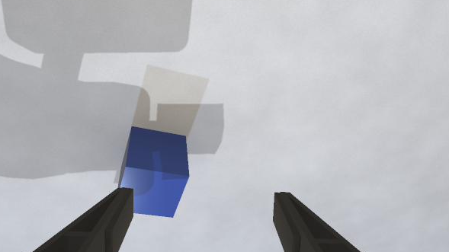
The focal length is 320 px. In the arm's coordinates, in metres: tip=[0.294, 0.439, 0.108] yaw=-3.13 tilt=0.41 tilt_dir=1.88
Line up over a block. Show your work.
Block: at (155, 170)
Spot straight below the gripper: (189, 94)
Offset right in the picture ≈ -0.018 m
Offset up in the picture ≈ -0.024 m
Picture right, in the arm's axes = (cos(yaw), sin(yaw)) = (cos(-3.13), sin(-3.13)) = (-1.000, -0.012)
Picture up, in the arm's axes = (-sin(yaw), cos(yaw)) = (0.012, -1.000)
Move = offset right × picture right + offset up × picture up = -0.018 × (-1.000, -0.012) + (-0.024) × (0.012, -1.000) = (0.018, 0.024) m
New position = tip + move = (0.294, 0.439) + (0.018, 0.024) = (0.312, 0.463) m
Distance to move = √(0.018² + 0.024²) = 0.030 m
Lined up to begin with (within 0.02 m)? 0.030 ≥ 0.02, so no
